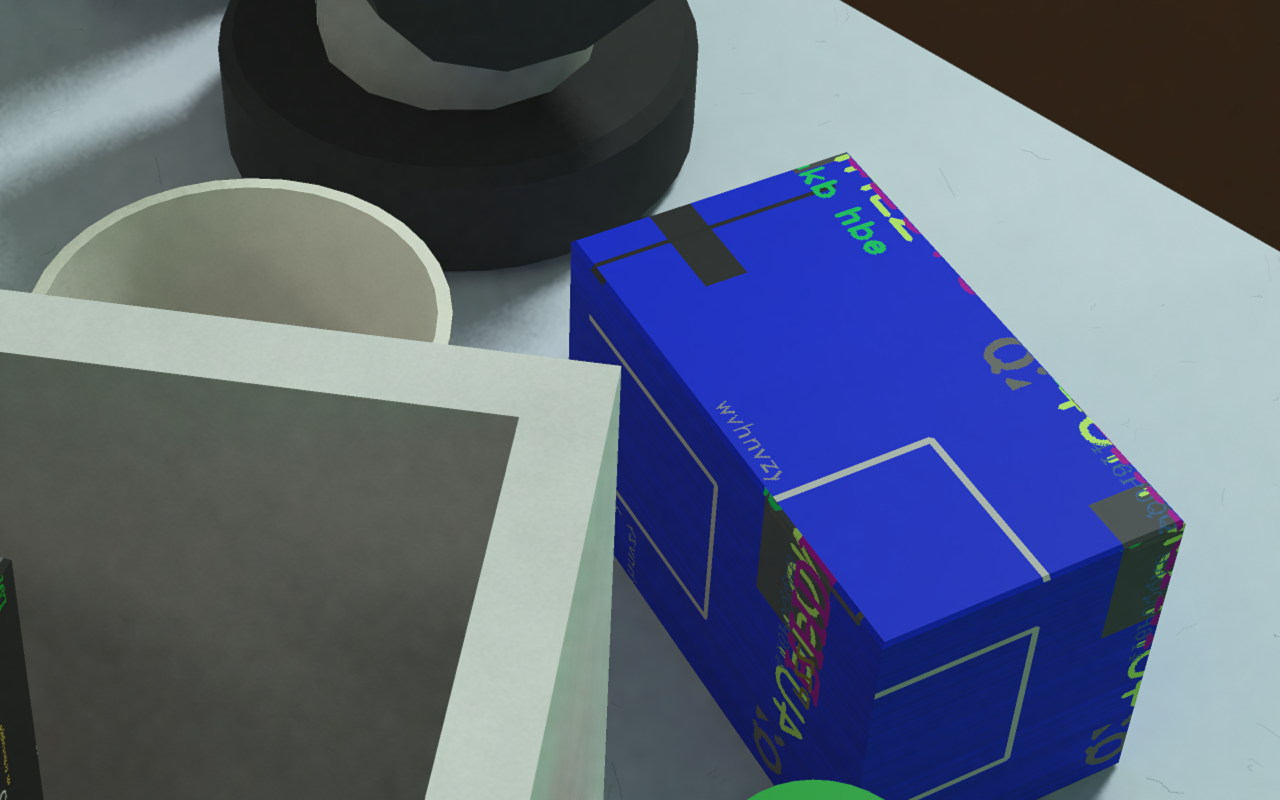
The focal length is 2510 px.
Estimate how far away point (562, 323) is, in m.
0.64
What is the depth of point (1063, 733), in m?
0.52
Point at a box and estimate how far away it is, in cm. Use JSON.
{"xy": [867, 497], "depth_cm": 49.2}
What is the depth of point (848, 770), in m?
0.50
